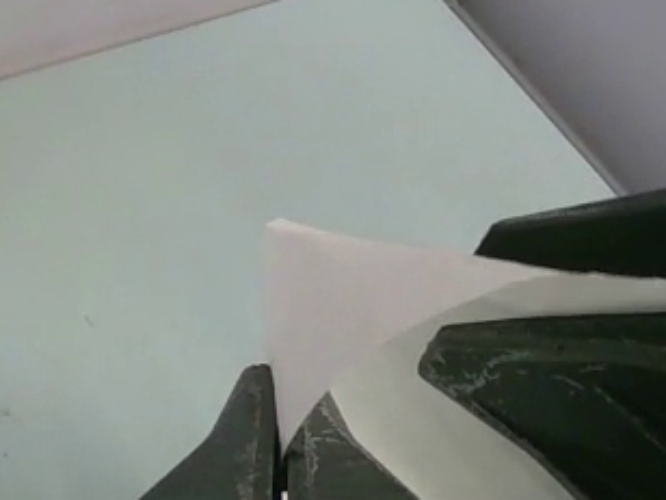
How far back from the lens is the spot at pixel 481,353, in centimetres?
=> Roughly 16.1 centimetres
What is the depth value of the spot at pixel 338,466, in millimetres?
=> Roughly 100 millimetres
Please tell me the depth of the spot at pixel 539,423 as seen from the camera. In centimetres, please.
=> Roughly 16.3 centimetres
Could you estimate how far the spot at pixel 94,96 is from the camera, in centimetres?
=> Roughly 71.3 centimetres
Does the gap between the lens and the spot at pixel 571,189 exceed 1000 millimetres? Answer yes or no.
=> No
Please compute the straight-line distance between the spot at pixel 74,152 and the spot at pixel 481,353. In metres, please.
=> Roughly 0.576 metres
